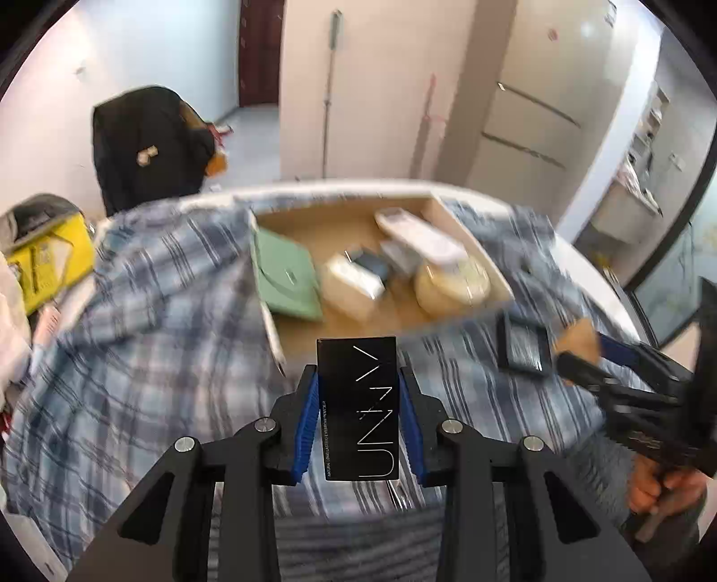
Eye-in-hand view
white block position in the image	x=352, y=282
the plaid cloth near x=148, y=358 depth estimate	20.4 cm
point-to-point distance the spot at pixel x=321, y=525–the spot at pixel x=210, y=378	14.1 cm
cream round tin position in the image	x=453, y=284
